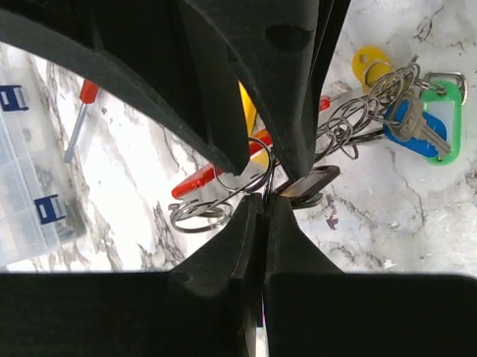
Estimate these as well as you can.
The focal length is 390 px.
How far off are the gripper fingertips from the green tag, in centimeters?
13.3

